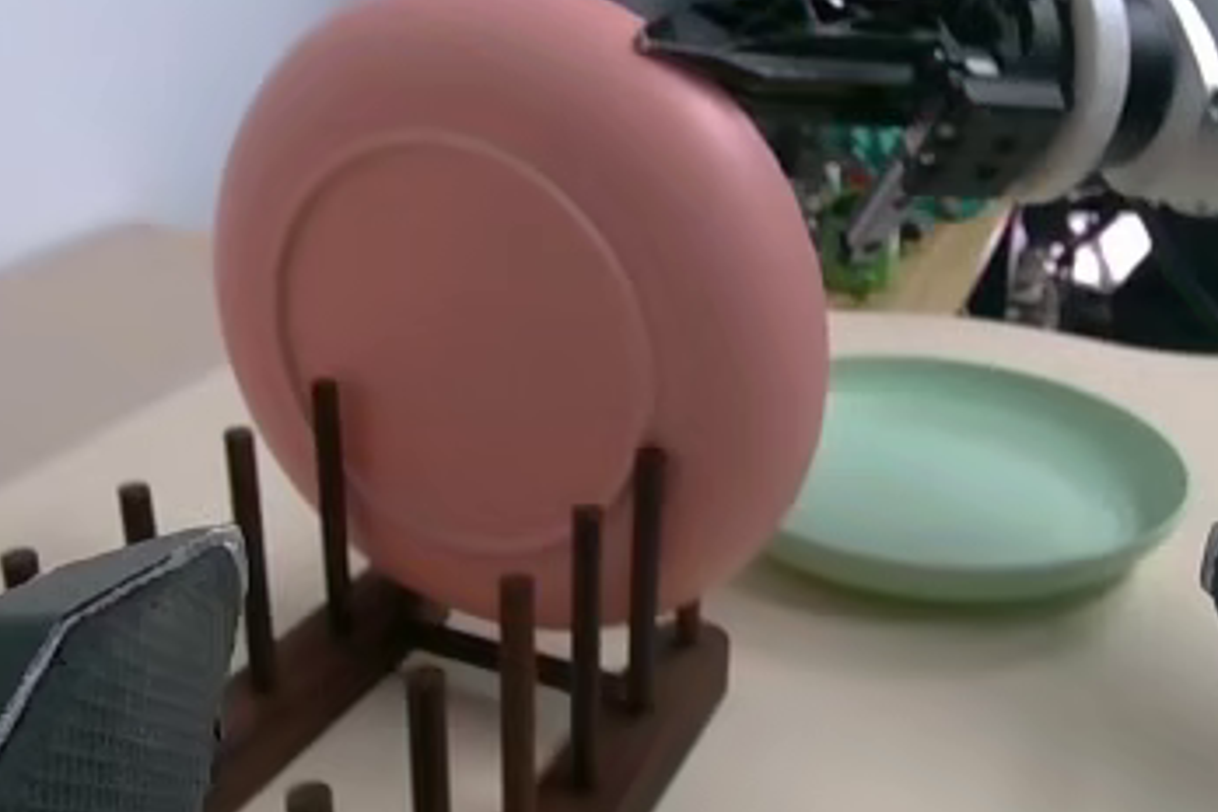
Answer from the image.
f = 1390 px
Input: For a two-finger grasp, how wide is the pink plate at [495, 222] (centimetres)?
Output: roughly 15.9 cm
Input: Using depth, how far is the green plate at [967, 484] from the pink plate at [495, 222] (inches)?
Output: roughly 10.4 in
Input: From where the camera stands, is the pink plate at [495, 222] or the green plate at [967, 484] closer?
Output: the pink plate
